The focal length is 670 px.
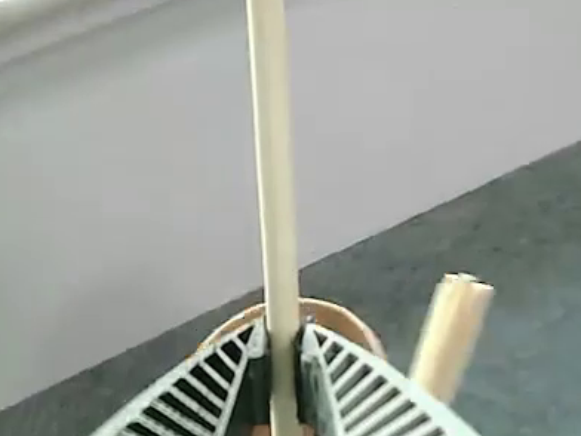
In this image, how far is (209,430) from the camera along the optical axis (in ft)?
0.328

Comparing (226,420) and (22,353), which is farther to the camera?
(22,353)

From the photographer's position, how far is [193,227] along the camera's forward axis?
0.450 meters

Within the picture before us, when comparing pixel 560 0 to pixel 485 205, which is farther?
pixel 485 205

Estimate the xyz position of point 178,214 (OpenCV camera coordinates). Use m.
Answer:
(-0.073, -0.002, 0.438)

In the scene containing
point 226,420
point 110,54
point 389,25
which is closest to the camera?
point 226,420

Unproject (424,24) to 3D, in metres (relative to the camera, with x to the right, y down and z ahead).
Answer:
(0.084, -0.120, 0.418)

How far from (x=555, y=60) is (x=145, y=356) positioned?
1.200 ft

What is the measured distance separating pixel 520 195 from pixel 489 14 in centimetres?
15.6

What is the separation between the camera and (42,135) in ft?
1.215

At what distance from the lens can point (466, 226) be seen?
515 millimetres

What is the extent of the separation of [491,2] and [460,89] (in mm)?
61

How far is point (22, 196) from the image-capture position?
1.277 feet

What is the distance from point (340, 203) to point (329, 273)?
59 mm

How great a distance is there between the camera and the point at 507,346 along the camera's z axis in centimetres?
43.1

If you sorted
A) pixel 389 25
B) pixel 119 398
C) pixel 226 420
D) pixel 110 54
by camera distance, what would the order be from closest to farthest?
pixel 226 420 → pixel 110 54 → pixel 389 25 → pixel 119 398

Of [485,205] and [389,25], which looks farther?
[485,205]

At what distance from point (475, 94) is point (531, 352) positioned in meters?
0.181

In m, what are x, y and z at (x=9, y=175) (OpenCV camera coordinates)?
(-0.155, -0.023, 0.378)

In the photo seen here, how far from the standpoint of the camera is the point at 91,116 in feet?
1.229

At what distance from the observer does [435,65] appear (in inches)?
17.39

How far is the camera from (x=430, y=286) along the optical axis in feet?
1.577

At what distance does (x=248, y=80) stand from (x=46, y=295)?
7.52 inches
